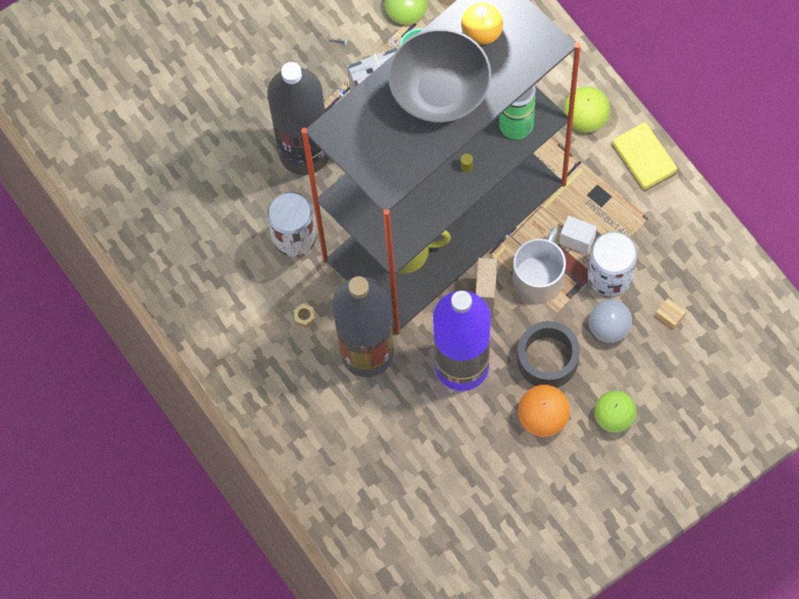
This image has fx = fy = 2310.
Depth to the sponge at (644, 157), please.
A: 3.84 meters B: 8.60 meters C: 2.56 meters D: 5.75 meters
A
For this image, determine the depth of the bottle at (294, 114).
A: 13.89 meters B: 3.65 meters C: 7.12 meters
B
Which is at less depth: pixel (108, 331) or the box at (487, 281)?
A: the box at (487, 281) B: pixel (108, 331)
A
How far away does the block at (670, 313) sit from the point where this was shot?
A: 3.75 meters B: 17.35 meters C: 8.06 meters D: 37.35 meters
A
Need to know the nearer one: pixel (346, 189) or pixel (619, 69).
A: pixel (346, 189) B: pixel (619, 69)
A
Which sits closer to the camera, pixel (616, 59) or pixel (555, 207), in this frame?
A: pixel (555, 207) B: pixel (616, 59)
A
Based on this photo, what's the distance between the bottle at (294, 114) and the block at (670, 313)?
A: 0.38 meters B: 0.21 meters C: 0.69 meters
C
